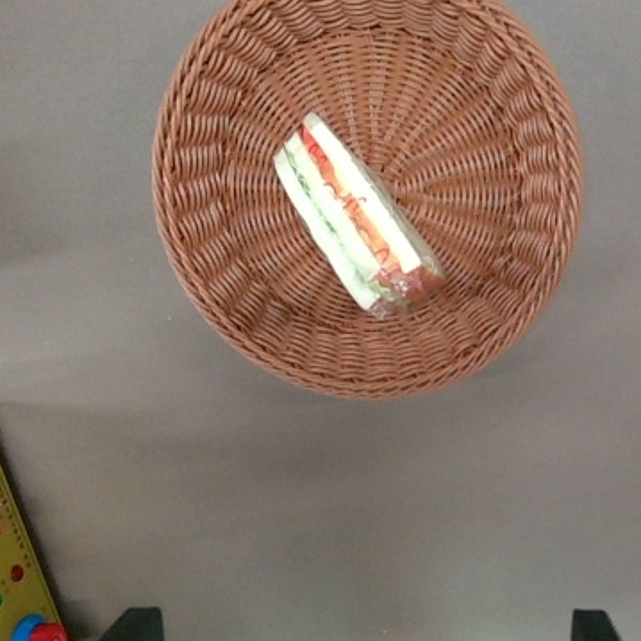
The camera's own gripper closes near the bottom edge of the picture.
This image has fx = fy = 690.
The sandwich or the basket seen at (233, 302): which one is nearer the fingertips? the sandwich
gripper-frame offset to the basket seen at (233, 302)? left 0.127 m, then up 0.064 m, then forward 0.364 m
